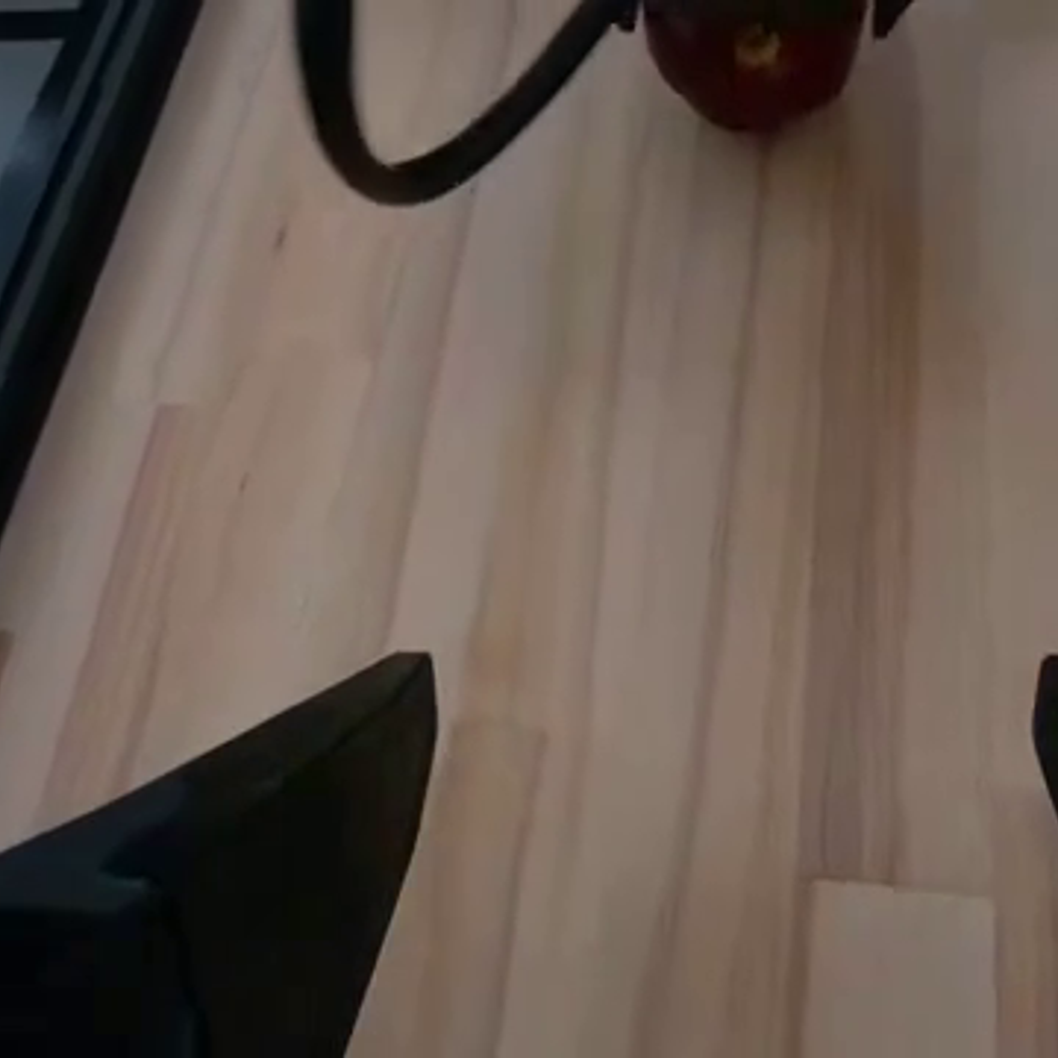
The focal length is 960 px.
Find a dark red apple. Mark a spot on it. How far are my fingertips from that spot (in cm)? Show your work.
Where the fingertips would meet: at (753, 704), depth ≈ 11.0 cm
Dark red apple: at (753, 57), depth ≈ 27.0 cm
Ahead = object depth − fingertip depth = 27.0 − 11.0 = 16.0 cm
Right of the fingertips ≈ 1.5 cm
Down from the fingertips ≈ -15.6 cm
Straight-line distance = √(ahead² + right² + down²) = √(16.0² + 1.5² + (-15.6)²) = 22.4 cm
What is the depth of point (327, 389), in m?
0.294
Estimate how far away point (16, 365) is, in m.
0.297
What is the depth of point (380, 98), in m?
0.338
